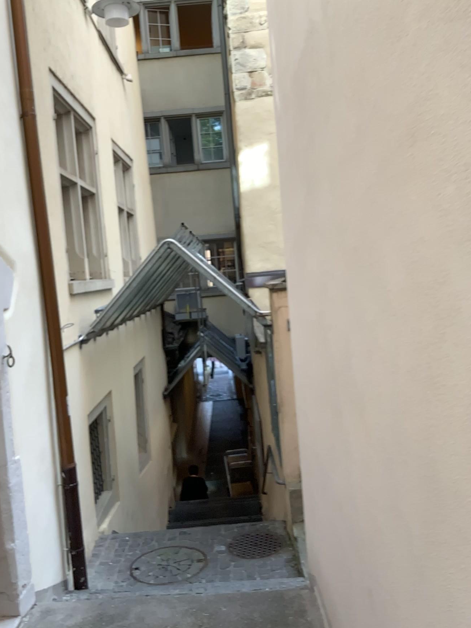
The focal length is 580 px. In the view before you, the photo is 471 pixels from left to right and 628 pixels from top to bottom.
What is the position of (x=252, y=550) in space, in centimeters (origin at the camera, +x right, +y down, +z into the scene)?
(14, 189, 467)

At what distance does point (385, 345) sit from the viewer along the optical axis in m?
1.55

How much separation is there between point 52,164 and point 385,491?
368cm

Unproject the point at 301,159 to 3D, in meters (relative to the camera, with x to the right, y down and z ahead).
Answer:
(0.31, -0.73, 2.74)

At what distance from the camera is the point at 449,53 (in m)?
0.99

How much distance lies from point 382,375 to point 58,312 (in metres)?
3.26

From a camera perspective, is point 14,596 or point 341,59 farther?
point 14,596

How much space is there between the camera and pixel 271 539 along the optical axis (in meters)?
4.98

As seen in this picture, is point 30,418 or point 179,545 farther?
point 179,545

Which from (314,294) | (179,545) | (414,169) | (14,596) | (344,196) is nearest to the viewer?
(414,169)

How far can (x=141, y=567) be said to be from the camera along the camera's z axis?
437 cm

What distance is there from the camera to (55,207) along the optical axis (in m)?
4.41

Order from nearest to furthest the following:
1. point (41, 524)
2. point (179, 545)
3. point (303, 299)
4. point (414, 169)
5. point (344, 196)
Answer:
1. point (414, 169)
2. point (344, 196)
3. point (303, 299)
4. point (41, 524)
5. point (179, 545)

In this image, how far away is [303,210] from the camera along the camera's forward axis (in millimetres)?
2743

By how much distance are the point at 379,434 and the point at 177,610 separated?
236 cm

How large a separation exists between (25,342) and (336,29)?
2.99 metres

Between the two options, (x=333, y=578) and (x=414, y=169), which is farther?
(x=333, y=578)

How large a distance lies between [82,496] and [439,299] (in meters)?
4.09

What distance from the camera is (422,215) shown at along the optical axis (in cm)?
119

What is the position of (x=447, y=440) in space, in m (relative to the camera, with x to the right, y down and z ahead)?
(0.42, 0.25, 1.15)

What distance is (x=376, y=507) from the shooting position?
179cm

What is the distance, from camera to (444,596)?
4.10ft

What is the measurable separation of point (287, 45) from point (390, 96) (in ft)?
5.86
